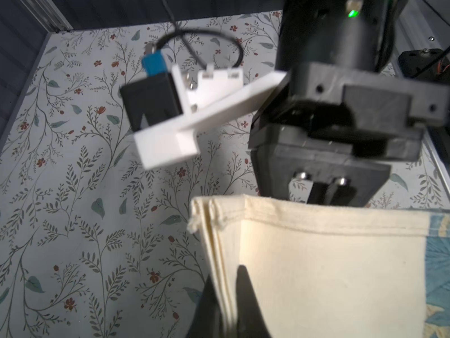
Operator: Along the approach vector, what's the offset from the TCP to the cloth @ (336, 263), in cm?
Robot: 1.3 centimeters
